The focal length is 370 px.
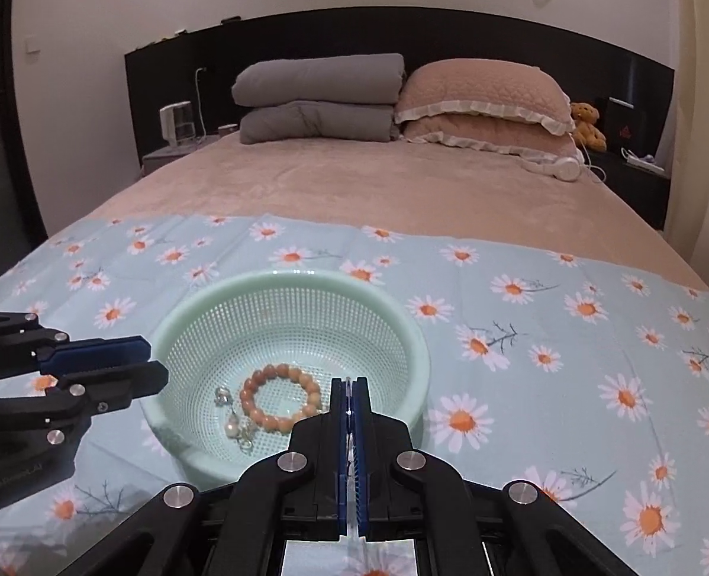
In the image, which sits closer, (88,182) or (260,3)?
(260,3)

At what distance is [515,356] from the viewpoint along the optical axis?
0.341m

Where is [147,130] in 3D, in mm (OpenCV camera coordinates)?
(-1256, -980, 1823)

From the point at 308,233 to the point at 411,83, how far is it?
979 mm

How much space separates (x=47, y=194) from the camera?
1.337m

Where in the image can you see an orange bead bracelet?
[259,379]

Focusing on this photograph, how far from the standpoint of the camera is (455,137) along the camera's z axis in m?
1.201

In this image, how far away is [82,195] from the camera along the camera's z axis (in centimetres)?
158.2

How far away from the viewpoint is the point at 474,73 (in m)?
1.114

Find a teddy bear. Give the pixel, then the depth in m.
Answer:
[587, 124], 1.258 m

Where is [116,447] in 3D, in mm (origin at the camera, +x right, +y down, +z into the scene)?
(-205, 137, 242)

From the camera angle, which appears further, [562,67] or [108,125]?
[108,125]

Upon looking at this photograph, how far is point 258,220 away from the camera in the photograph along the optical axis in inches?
23.97

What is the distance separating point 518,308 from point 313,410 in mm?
274

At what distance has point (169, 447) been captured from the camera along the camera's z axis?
17.8 centimetres

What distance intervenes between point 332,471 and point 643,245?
0.808 metres

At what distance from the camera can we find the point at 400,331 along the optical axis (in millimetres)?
278

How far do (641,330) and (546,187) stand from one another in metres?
0.598

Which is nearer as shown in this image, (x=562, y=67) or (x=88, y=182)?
(x=562, y=67)

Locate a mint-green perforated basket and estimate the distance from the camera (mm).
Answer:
(283, 279), 329 mm

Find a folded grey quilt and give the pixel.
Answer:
[318, 100]
